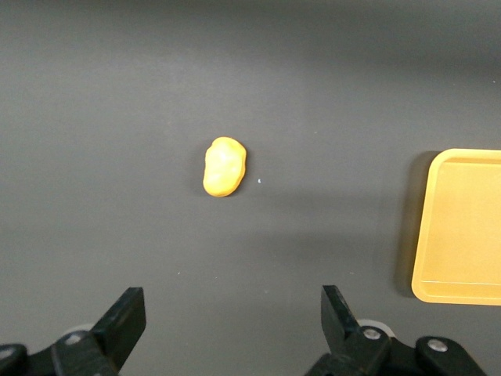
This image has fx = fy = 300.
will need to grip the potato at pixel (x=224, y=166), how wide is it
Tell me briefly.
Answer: Close to 6.4 centimeters.
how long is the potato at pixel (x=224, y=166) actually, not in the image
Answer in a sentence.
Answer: That's around 9.1 centimeters.
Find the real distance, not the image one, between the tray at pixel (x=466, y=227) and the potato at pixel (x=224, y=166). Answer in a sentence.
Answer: It comes to 42.6 centimeters.
